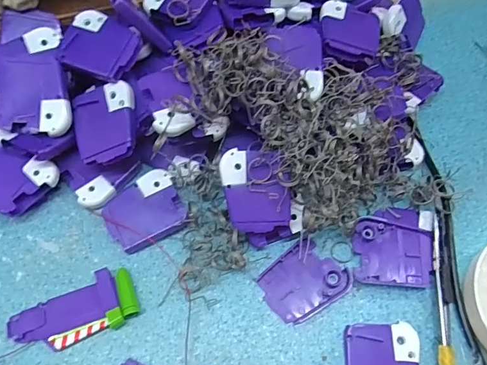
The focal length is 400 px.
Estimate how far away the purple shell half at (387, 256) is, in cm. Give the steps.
Edge pixels: (352, 250), (432, 250)
Real size ≈ 6.2 cm
Apparent size = 432 − 352 = 80 px
Distance = focal length × real size / apparent size = 400 × 6.2 / 80 = 31.0 cm
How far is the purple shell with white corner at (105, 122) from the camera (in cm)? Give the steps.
Edge pixels: (105, 83), (105, 164)
Real size ≈ 6.4 cm
Apparent size = 164 − 83 = 81 px
Distance = focal length × real size / apparent size = 400 × 6.4 / 81 = 31.6 cm
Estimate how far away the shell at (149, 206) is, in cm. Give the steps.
Edge pixels: (107, 230), (177, 193)
Real size ≈ 6.4 cm
Apparent size = √((177 − 107)² + (230 − 193)²) = 79 px
Distance = focal length × real size / apparent size = 400 × 6.4 / 79 = 32.4 cm
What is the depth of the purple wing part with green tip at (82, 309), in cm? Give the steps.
Edge pixels: (8, 337), (129, 272)
Real size ≈ 10.1 cm
Apparent size = √((129 − 8)² + (337 − 272)²) = 137 px
Distance = focal length × real size / apparent size = 400 × 10.1 / 137 = 29.5 cm
